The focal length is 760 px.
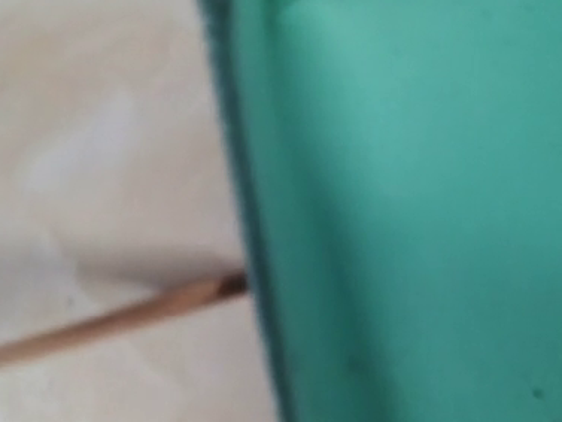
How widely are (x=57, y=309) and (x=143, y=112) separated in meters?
0.034

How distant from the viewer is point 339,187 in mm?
98

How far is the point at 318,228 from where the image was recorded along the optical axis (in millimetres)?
97

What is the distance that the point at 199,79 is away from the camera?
0.115 meters

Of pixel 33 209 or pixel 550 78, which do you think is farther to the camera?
pixel 33 209

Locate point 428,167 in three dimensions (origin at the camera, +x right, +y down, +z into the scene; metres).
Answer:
(0.019, -0.006, 0.096)

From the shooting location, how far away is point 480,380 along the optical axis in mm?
92

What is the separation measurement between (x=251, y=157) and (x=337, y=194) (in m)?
0.012

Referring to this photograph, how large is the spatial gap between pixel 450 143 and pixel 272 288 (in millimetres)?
29

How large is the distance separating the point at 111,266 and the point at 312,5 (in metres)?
0.050

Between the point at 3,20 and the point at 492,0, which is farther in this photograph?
the point at 3,20

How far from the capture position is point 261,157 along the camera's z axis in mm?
97

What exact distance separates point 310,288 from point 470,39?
1.52 inches

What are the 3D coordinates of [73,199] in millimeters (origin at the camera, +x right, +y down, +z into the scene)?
(-33, -2, 121)

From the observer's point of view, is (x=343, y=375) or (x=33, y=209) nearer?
(x=343, y=375)

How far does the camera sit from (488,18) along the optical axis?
97mm

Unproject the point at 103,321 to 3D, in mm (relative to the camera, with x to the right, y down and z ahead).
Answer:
(-28, 17, 117)

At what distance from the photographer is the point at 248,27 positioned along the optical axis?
9.9 centimetres

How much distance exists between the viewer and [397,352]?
9.4cm

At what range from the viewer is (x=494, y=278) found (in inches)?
3.64

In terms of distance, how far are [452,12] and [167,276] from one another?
56 millimetres
